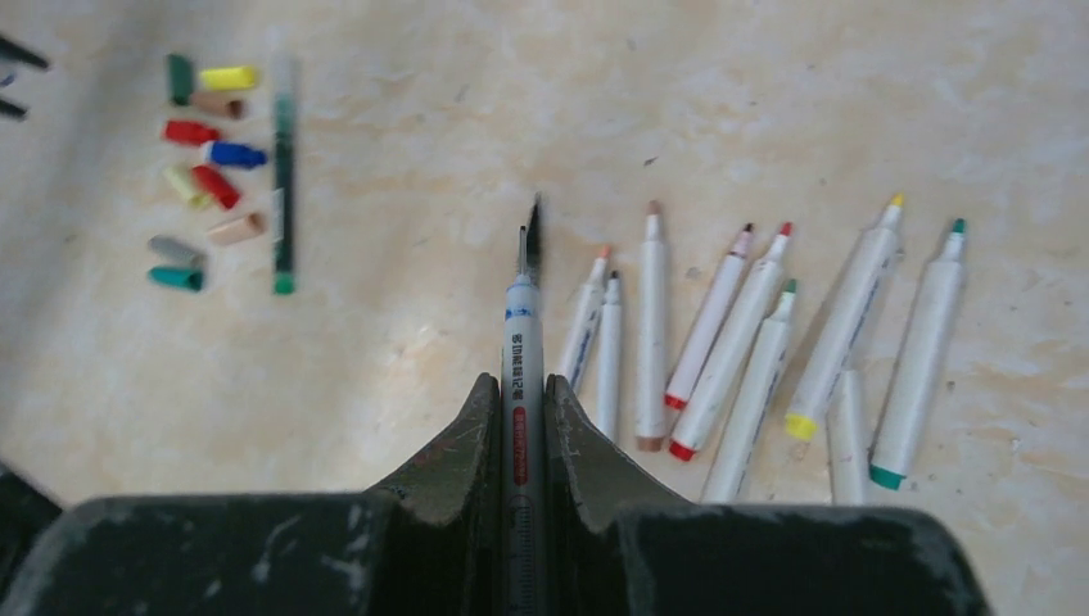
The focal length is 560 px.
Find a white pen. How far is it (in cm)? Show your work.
Position in the image: (719, 294)
Edges: (671, 407), (752, 224)
Size in pixels = √((752 - 671)² + (407 - 224)²) = 200 px
True size ≈ 8.8 cm
Depth = focal length × true size / size in pixels = 560 × 8.8 / 200 = 24.6 cm
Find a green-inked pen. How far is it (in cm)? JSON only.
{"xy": [285, 63], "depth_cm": 32.7}
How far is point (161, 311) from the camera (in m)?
0.330
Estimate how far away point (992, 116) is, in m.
0.228
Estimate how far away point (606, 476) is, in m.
0.083
